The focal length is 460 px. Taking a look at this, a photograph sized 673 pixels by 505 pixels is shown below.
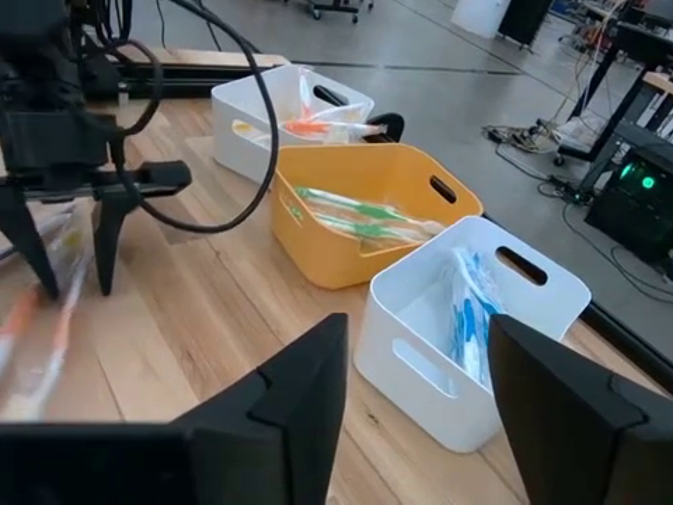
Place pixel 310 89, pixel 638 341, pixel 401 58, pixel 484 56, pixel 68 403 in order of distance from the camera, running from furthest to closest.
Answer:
pixel 484 56, pixel 401 58, pixel 310 89, pixel 638 341, pixel 68 403

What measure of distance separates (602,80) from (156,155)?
3.921 metres

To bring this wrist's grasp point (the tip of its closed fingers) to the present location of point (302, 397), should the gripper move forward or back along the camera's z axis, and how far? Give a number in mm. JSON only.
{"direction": "back", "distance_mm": 41}

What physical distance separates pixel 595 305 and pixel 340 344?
20.08 inches

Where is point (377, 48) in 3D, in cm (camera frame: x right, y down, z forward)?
(40.4, -195.2, 433.3)

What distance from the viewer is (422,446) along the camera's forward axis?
332 mm

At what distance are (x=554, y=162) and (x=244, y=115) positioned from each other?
345.6 centimetres

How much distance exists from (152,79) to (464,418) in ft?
1.932

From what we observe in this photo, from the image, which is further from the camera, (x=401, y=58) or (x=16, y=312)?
(x=401, y=58)

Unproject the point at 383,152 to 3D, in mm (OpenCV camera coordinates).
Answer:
(56, -116, 526)

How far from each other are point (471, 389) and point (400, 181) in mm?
316

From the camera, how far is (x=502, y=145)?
339.0cm

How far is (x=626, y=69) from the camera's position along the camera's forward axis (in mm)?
3401

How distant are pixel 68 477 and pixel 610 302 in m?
2.532

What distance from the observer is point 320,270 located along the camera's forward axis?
0.418m

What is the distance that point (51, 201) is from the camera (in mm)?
359

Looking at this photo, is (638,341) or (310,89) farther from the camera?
(310,89)

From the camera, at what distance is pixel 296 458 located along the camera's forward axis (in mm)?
65

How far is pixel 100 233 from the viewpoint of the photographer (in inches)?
14.19

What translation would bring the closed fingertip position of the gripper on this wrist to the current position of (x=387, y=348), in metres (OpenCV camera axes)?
(0.018, 0.051, 0.221)

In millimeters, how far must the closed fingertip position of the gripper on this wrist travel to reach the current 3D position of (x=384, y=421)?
258

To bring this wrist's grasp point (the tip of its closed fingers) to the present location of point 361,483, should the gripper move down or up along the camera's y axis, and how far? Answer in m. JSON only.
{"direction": "down", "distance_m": 0.134}

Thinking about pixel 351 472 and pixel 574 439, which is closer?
pixel 574 439

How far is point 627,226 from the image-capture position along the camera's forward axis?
2.636 meters

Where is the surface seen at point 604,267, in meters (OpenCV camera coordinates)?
(1.490, 0.081, 2.396)

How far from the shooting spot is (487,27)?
5152 mm

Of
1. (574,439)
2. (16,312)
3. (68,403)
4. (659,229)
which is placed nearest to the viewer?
(574,439)
